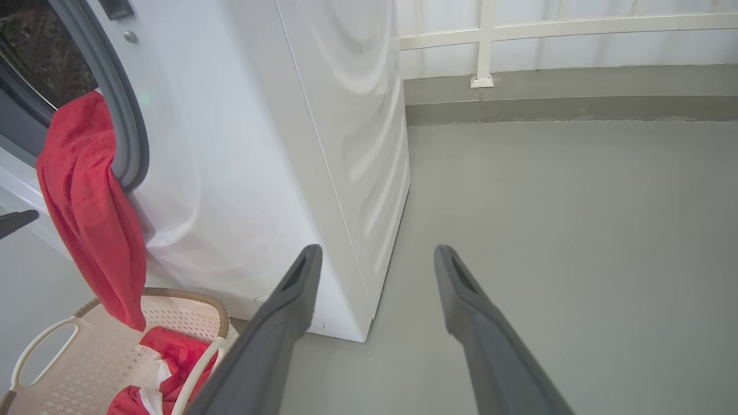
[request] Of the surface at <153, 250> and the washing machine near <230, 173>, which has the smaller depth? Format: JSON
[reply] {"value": "washing machine near <230, 173>"}
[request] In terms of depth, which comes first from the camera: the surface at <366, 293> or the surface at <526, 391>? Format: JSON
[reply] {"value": "surface at <526, 391>"}
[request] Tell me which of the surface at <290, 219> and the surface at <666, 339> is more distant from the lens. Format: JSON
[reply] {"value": "surface at <666, 339>"}
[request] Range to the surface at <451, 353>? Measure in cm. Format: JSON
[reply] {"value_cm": 38.4}
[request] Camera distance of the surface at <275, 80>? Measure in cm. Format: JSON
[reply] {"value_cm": 18.0}
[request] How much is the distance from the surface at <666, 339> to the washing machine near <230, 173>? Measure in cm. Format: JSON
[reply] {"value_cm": 54.4}
